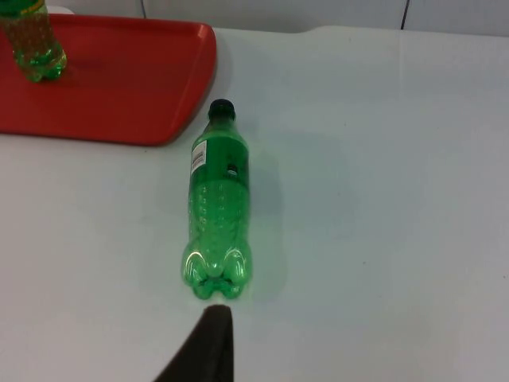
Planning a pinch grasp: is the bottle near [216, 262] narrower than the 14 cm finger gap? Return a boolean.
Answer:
True
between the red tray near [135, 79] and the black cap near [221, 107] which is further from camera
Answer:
It would be the red tray.
